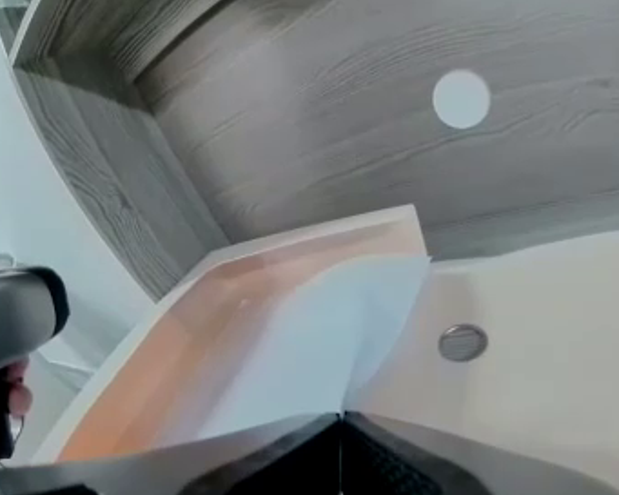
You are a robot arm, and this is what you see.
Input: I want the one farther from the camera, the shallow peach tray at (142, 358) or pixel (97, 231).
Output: Pixel (97, 231).
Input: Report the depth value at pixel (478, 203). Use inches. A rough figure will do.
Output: About 9 in.
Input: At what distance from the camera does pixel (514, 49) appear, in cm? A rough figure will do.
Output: About 16 cm.
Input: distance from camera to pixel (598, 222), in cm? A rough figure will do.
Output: About 16 cm.
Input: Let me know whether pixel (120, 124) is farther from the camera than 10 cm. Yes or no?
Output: Yes.
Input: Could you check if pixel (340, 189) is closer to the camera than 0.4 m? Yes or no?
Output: Yes.
